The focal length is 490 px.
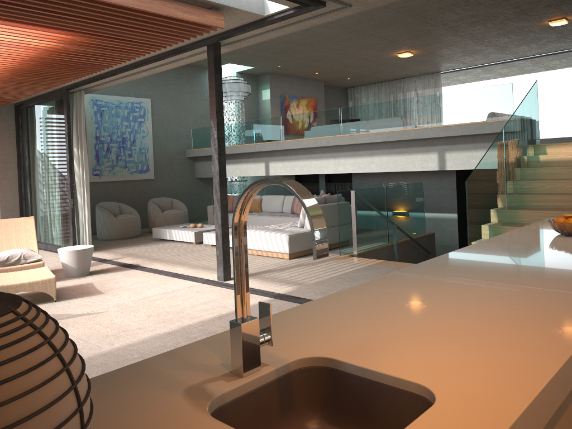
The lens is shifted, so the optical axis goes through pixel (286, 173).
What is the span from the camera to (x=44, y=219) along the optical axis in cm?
949

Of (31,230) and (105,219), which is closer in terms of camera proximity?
(31,230)

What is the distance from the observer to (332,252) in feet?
25.4

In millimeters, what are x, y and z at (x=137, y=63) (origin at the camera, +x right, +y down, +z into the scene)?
(-2082, -1540, 6930)

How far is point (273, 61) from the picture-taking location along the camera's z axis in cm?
1351

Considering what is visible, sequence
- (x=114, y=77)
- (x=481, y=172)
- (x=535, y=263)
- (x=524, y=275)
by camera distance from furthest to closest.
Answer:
(x=114, y=77)
(x=481, y=172)
(x=535, y=263)
(x=524, y=275)

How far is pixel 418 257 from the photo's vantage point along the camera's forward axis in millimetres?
9014

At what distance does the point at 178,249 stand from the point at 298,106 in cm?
833

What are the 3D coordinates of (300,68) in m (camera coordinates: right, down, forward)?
(0.42, -3.11, 14.66)

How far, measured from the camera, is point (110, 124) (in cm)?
1181

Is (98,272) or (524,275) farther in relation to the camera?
(98,272)

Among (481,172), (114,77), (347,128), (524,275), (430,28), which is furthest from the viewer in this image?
(430,28)

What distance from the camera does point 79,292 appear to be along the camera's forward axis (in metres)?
5.92

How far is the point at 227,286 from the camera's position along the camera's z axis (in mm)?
5771

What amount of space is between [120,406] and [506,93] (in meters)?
8.02

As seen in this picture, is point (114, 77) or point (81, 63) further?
point (114, 77)

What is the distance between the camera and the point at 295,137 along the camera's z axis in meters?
10.9

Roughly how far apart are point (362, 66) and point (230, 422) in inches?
570

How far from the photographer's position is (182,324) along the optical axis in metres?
4.48

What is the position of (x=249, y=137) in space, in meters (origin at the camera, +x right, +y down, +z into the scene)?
(-0.88, -0.87, 11.94)

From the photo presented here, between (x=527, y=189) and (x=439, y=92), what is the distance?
995 cm

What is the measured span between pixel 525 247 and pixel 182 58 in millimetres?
5437

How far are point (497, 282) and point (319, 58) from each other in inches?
479
